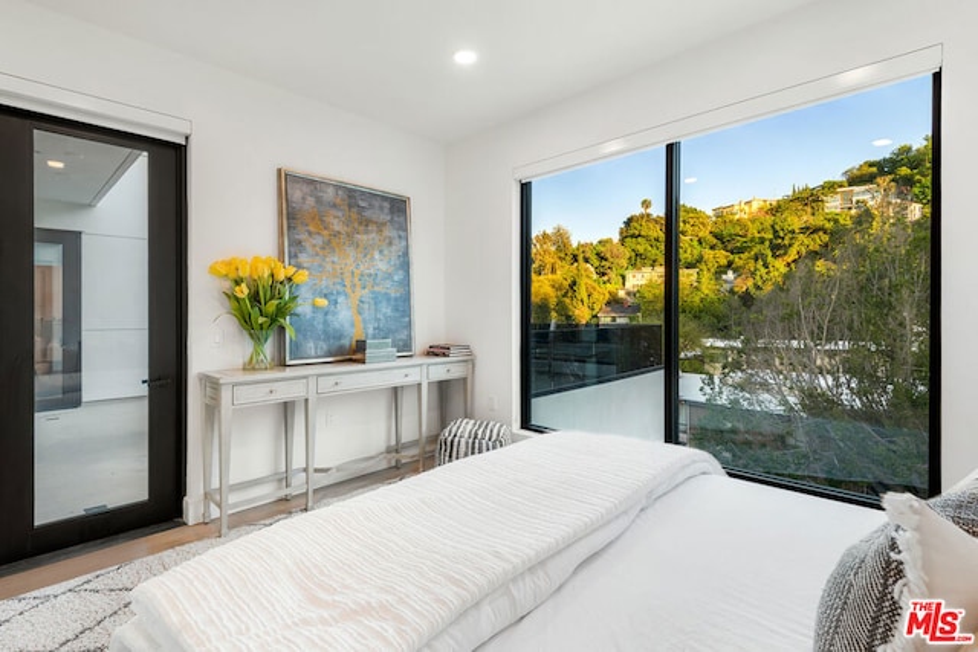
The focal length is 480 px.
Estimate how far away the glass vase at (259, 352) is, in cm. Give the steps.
Edge pixels: (259, 330), (259, 369)
True size ≈ 24.9 cm
Size in the image = 369 - 330 = 39 px
Distance from the camera = focal length · true size / size in the image = 480 · 24.9 / 39 = 306.5 cm
